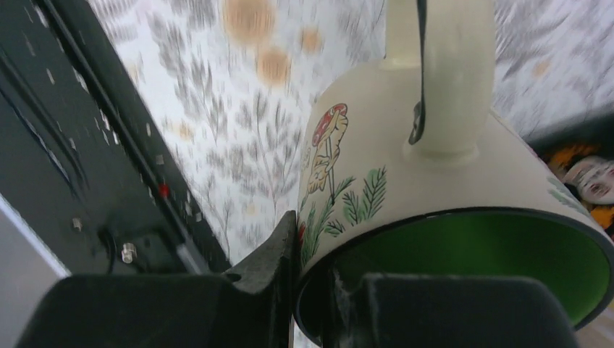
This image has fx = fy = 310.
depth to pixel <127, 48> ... 25.0 centimeters
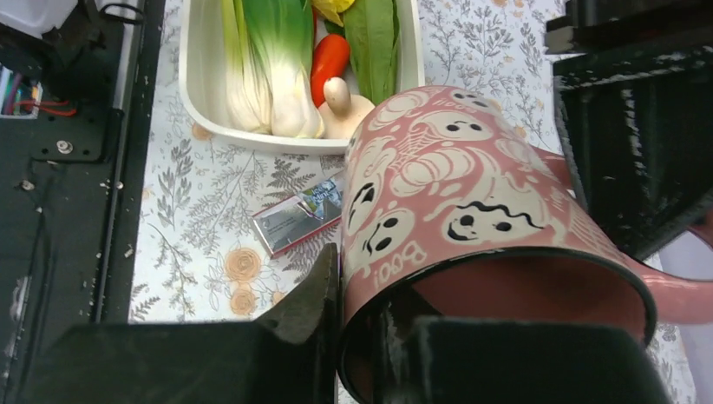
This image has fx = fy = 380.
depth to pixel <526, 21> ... 63.4 centimeters
